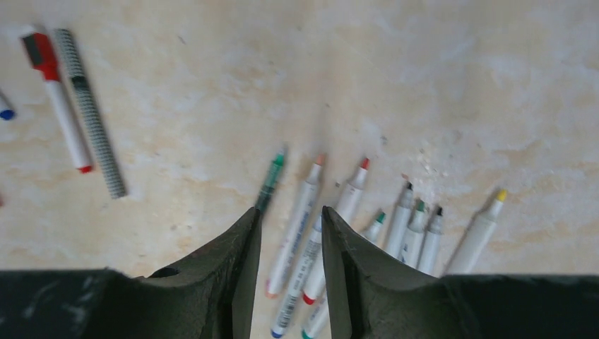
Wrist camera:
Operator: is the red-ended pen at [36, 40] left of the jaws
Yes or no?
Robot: yes
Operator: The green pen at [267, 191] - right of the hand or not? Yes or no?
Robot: no
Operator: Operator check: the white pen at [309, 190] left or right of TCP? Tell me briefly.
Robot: Right, that's it.
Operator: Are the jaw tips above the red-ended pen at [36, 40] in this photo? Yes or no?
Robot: No.
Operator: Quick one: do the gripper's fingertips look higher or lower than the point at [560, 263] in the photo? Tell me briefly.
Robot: The gripper's fingertips are higher in the photo.
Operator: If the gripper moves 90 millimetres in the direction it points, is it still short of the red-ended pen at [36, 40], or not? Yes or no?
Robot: yes
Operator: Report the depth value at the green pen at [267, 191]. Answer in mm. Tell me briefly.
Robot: It's 219 millimetres away.
